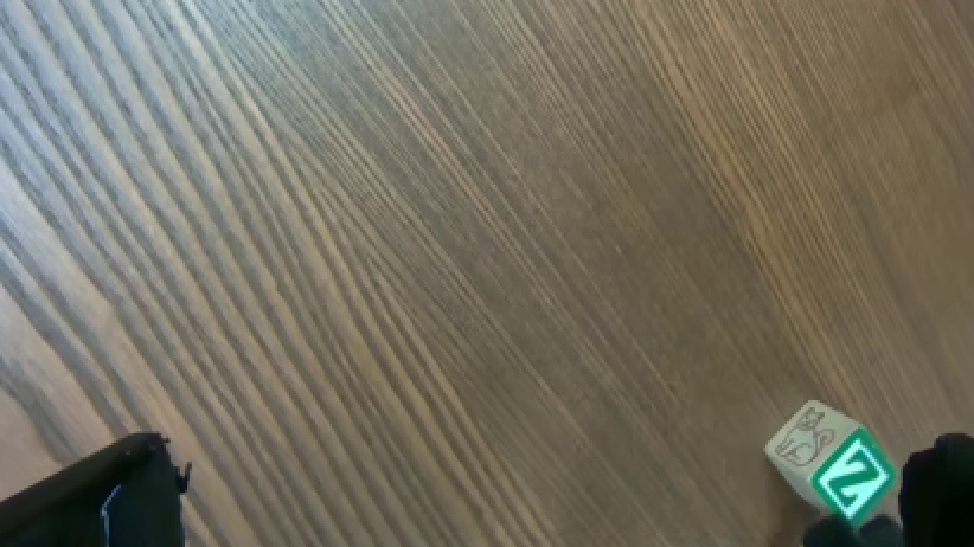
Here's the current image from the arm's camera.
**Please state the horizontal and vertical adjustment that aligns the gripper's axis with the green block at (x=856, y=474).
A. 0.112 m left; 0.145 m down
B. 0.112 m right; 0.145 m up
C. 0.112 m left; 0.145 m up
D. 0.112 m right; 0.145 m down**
D. 0.112 m right; 0.145 m down

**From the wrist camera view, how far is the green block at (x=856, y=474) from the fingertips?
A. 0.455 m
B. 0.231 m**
B. 0.231 m

